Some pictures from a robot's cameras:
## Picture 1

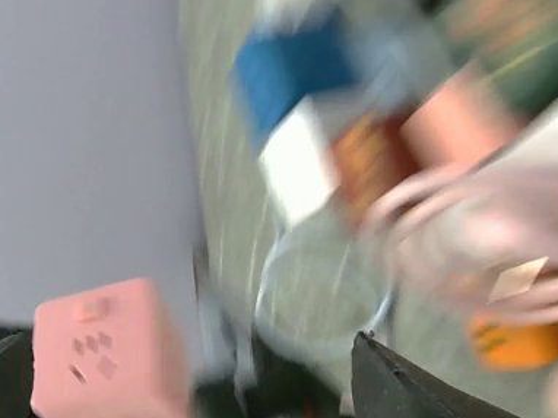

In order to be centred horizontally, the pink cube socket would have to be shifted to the right.
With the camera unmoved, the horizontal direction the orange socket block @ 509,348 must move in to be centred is left.
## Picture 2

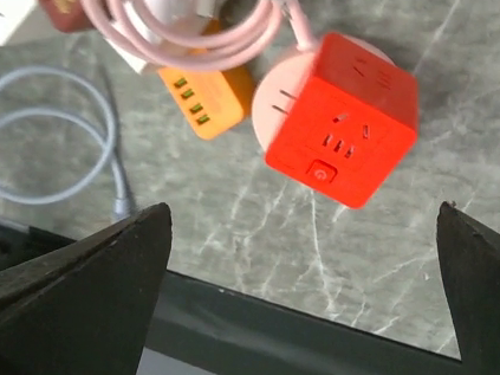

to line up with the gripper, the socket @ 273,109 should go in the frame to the right.
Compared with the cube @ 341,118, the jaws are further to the left in the image.
